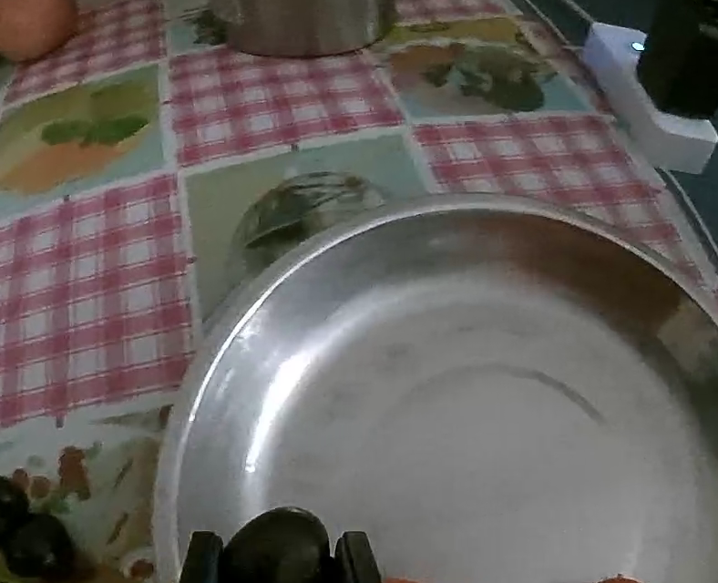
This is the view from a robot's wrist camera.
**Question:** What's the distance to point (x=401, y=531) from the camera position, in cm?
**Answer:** approx. 17.8 centimeters

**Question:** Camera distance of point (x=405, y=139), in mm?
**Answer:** approx. 283 millimeters

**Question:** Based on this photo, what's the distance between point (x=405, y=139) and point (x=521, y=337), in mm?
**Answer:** approx. 122 millimeters

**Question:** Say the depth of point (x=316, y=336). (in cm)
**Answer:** approx. 20.9 centimeters

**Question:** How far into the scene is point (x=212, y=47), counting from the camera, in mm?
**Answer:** approx. 344 millimeters

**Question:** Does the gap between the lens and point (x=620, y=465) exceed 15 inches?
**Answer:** no

